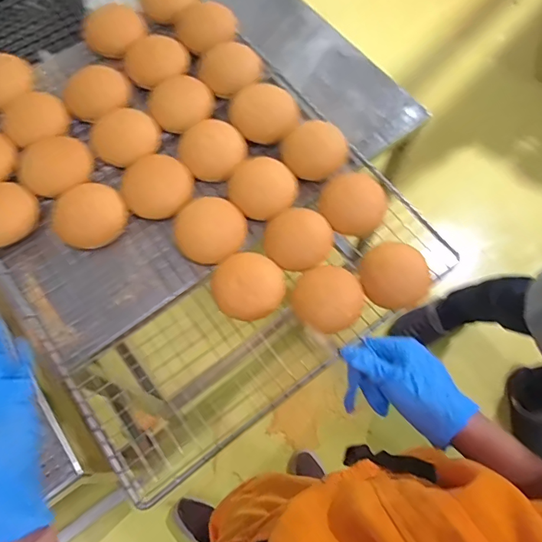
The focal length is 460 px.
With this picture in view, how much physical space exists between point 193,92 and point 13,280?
38.7 centimetres

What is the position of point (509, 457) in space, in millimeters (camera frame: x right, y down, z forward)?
(204, 159, 389)

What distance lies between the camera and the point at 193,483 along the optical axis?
4.266ft

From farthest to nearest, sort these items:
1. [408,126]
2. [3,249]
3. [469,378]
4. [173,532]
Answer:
[469,378] → [173,532] → [408,126] → [3,249]

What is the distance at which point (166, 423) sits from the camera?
56.3 cm

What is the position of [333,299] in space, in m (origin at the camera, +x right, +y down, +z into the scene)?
(0.082, 0.037, 0.593)

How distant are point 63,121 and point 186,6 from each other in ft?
0.935

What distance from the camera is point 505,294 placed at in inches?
42.63

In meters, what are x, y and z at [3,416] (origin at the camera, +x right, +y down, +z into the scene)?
(-0.209, 0.114, 0.357)

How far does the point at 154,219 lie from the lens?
0.665 m

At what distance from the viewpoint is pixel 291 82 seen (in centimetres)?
76.3

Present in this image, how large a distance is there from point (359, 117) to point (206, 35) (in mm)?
292

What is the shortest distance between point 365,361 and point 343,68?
1.826 ft

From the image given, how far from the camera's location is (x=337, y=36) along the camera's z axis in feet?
2.601

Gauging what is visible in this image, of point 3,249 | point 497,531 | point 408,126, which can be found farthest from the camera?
point 408,126

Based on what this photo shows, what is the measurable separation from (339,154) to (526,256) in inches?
46.31

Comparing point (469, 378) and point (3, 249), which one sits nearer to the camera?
point (3, 249)

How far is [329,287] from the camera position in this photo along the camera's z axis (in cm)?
59.3

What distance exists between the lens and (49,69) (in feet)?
2.595

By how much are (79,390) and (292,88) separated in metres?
0.564

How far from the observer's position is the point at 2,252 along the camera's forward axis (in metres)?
0.657
